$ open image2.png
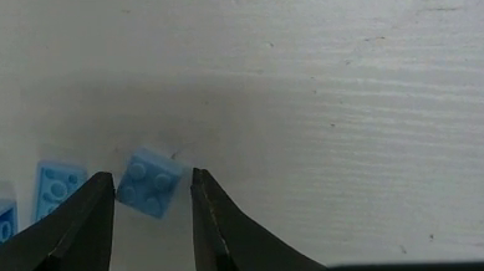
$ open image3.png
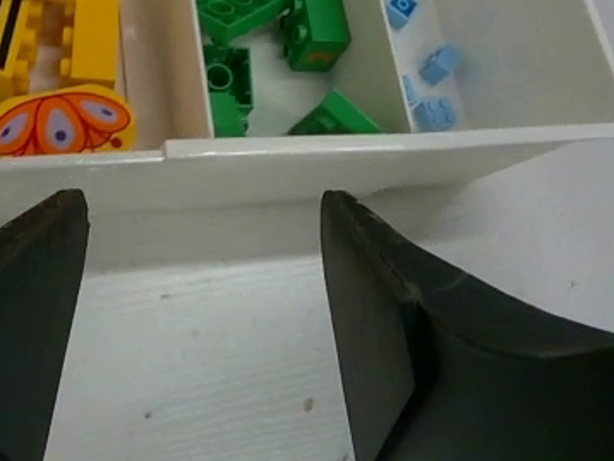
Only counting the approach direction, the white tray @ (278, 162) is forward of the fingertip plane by 62 millimetres.
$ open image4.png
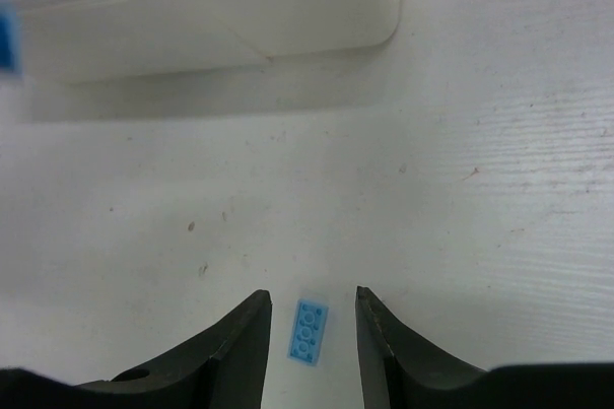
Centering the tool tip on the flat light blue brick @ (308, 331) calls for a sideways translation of 4 millimetres left.
